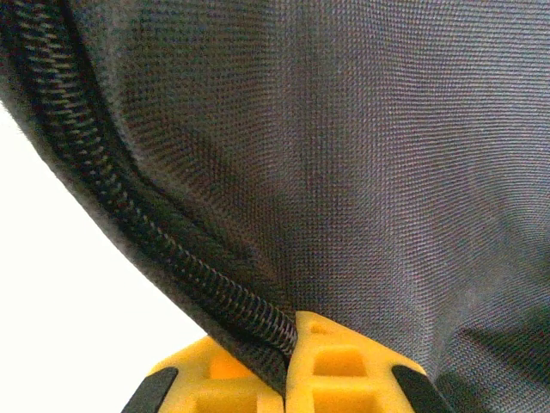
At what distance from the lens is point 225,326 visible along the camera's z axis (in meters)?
0.066

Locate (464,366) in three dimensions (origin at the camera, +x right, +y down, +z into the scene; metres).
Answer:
(0.070, 0.060, 0.125)

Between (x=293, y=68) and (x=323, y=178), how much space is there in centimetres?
3.1

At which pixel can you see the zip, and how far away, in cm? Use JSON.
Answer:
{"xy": [129, 215], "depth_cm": 5.9}

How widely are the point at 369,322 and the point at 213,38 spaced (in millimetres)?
92

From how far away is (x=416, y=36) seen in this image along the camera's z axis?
101 mm

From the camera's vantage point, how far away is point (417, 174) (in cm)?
10.7

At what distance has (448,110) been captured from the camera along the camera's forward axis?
0.109 meters

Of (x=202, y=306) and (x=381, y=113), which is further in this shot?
(x=381, y=113)

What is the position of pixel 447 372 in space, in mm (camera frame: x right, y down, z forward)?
(63, 62, 124)

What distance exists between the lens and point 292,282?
98 mm

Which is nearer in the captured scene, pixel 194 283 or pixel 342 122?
pixel 194 283

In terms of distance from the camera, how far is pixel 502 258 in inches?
4.92

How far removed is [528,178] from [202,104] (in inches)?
4.61

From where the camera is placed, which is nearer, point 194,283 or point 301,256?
point 194,283

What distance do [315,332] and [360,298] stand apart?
0.102ft

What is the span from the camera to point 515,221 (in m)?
0.123

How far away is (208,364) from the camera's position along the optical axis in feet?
0.220
